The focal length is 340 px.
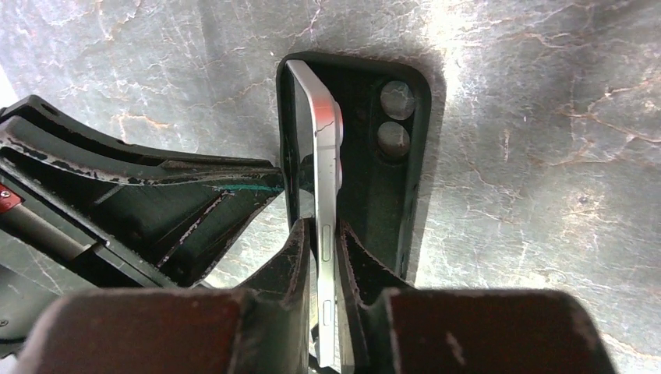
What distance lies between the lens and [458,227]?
15.5cm

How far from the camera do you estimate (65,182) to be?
0.420ft

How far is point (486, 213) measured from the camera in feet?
0.473

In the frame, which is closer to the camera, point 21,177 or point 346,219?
point 21,177

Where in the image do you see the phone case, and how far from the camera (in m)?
(385, 188), 0.164 m

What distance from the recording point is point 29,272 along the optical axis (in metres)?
0.122

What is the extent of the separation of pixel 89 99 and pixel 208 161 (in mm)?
229

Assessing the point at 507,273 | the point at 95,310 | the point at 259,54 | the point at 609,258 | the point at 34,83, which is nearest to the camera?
the point at 95,310

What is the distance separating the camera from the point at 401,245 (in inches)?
6.71

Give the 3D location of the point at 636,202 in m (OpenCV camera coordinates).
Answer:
(0.103, 0.005, 0.112)

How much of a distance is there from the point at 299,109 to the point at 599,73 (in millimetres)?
117

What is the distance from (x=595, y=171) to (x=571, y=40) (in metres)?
0.045

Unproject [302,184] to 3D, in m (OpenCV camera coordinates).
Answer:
(-0.015, -0.002, 0.188)

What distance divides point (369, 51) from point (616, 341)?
0.517 ft

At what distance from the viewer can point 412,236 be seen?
6.64 inches

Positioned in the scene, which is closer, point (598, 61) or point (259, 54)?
point (598, 61)

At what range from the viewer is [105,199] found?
0.141 m

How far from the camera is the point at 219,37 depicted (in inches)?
7.28
